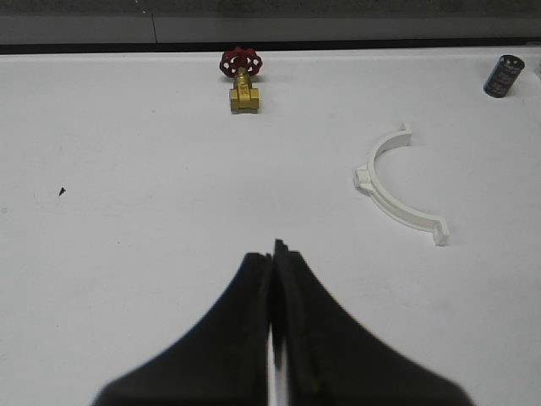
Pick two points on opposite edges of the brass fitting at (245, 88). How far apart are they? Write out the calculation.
Real span: about 2.8 cm
Endpoints: (232, 88), (256, 88)
Span in the image = 256 - 232 = 24 px
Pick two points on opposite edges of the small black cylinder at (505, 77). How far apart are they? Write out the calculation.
Real span: about 2.9 cm
Endpoints: (493, 69), (513, 82)
Span in the image = sqrt((513 - 493)^2 + (82 - 69)^2) = 24 px
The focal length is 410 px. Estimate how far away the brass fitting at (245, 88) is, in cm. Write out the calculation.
Distance = focal length * real span / span in the image = 410 * 2.8 / 24 = 47.8 cm
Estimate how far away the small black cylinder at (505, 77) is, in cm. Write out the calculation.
Distance = focal length * real span / span in the image = 410 * 2.9 / 24 = 49.5 cm
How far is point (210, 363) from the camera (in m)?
0.07
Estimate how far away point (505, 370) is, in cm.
32.8
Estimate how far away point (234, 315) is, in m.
0.09
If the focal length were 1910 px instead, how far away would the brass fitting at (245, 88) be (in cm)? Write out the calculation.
Distance = focal length * real span / span in the image = 1910 * 2.8 / 24 = 222.8 cm
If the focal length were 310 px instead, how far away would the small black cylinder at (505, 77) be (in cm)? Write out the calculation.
Distance = focal length * real span / span in the image = 310 * 2.9 / 24 = 37.5 cm
